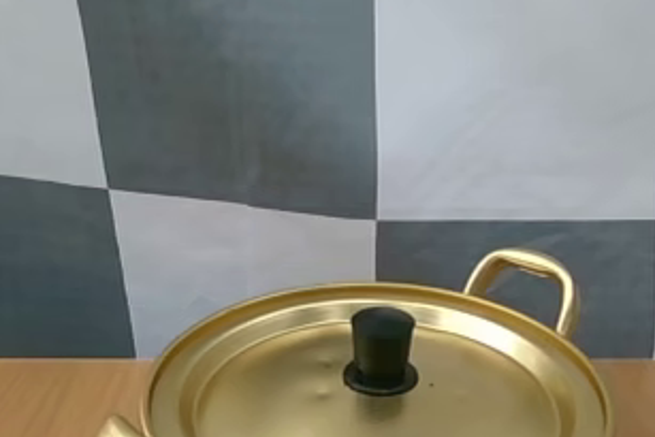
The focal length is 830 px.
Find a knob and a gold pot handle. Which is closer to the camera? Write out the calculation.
Knob: pixel (380, 369), depth ~ 29.6 cm
Gold pot handle: pixel (502, 259), depth ~ 37.1 cm
Comparison: 29.6 < 37.1
Closer: knob
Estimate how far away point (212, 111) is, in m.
0.443
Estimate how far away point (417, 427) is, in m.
0.282
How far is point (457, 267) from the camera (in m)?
0.454
